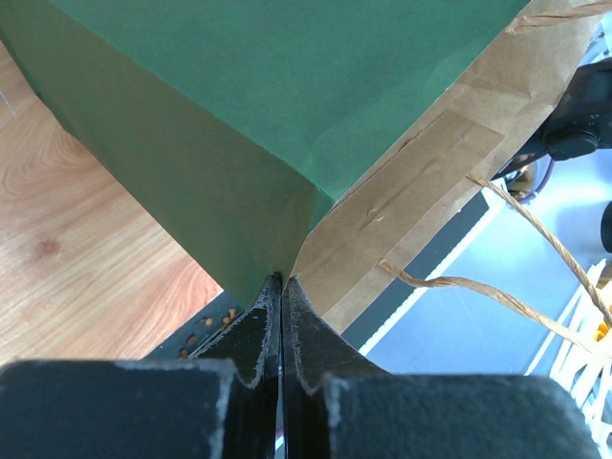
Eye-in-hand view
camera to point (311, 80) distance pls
about 11.2 cm
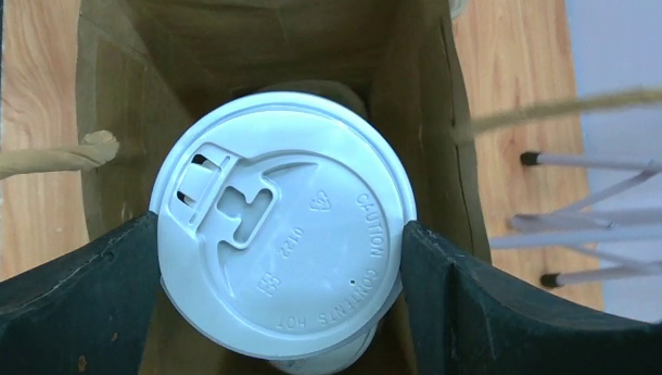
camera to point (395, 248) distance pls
about 14.2 cm
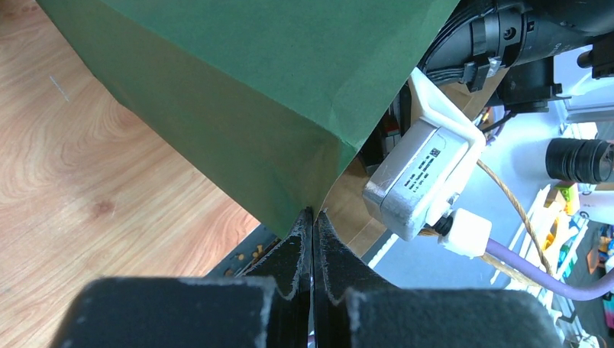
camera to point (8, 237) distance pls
about 26.4 cm
